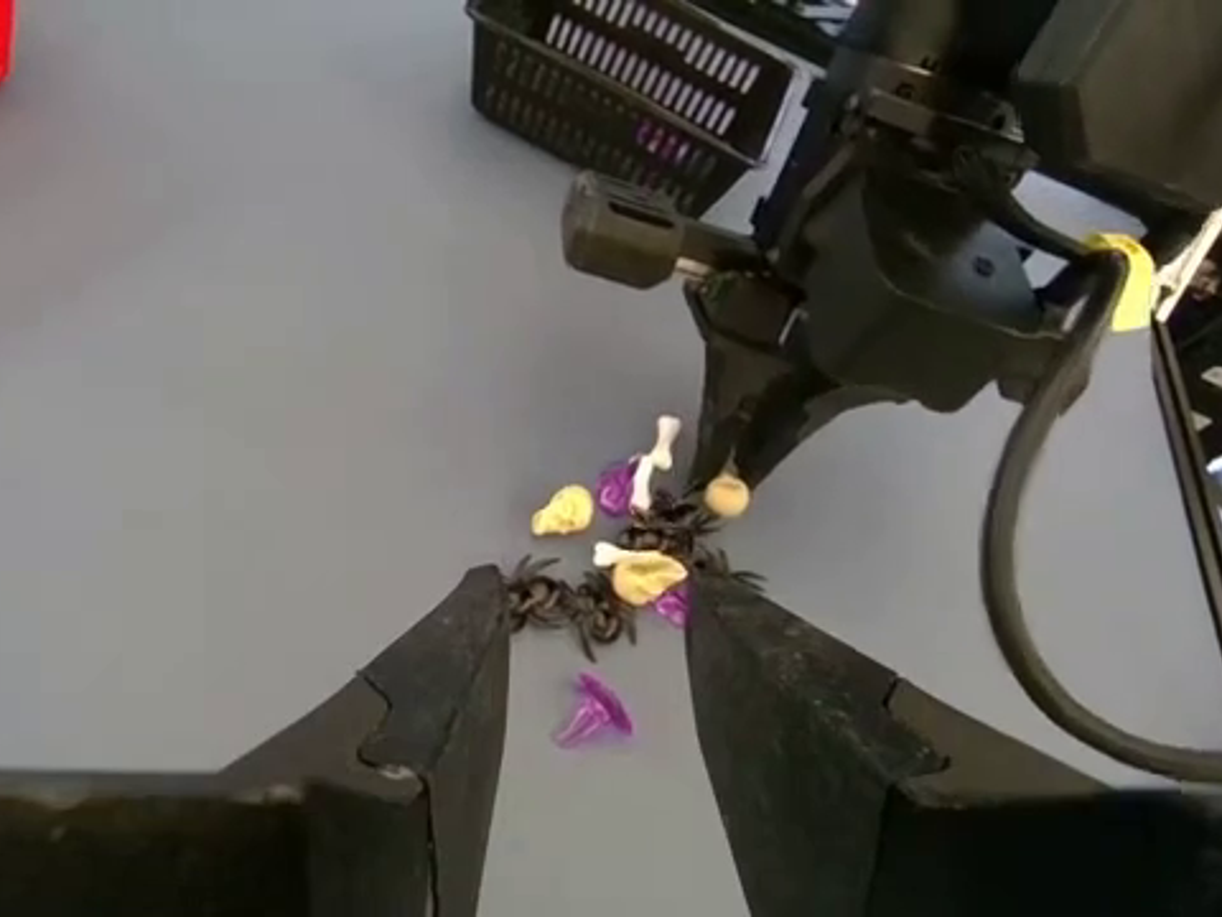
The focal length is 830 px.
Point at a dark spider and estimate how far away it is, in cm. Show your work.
Location: (543, 597)
Edge pixels: (537, 560), (542, 626)
Size in the image = √((542 − 537)² + (626 − 560)²) = 66 px
Real size ≈ 2.4 cm
Depth = focal length × real size / size in the image = 830 × 2.4 / 66 = 30.2 cm
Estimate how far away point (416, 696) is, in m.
0.070
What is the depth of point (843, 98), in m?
0.234
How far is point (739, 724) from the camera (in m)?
0.084
